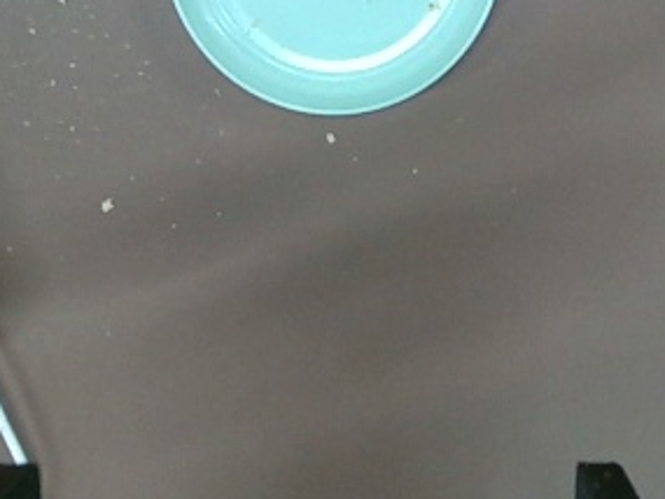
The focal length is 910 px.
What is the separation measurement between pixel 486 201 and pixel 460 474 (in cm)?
20.2

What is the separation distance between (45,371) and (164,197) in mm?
150

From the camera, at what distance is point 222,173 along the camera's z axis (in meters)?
0.579

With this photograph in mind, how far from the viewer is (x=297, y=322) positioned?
616mm

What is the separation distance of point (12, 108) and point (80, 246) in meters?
0.098

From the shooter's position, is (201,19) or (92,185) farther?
(92,185)

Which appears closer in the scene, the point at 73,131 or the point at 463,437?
the point at 73,131

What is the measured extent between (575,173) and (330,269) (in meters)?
0.171

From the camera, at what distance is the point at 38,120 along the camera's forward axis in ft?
1.862

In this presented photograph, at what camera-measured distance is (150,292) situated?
0.609 meters

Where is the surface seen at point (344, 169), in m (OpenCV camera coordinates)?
(0.008, -0.052, 0.577)

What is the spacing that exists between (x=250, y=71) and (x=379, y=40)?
8.0cm

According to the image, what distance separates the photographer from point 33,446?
65.0cm

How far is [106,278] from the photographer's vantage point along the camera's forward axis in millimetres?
605

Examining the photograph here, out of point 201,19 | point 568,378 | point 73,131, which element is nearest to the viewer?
point 201,19

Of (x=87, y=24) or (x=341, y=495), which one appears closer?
(x=87, y=24)

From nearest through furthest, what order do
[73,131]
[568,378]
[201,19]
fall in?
1. [201,19]
2. [73,131]
3. [568,378]

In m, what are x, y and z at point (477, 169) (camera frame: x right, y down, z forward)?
(0.093, -0.052, 0.577)

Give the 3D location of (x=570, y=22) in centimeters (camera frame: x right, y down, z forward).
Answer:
(14.7, -14.1, 54.3)

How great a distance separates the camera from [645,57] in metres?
0.550

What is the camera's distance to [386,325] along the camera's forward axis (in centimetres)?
61.6

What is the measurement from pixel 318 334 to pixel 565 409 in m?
0.180

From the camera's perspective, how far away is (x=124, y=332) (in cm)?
61.9
